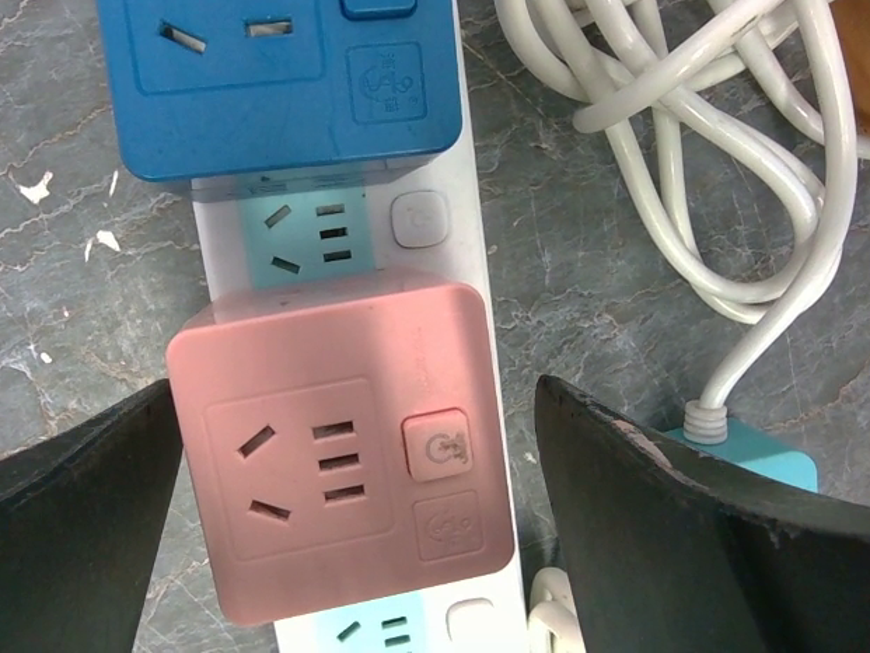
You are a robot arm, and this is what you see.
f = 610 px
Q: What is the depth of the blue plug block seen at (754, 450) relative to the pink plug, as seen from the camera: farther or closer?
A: Farther.
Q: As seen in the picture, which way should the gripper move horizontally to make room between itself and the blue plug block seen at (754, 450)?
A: Left.
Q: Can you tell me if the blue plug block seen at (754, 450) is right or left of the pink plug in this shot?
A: Right.
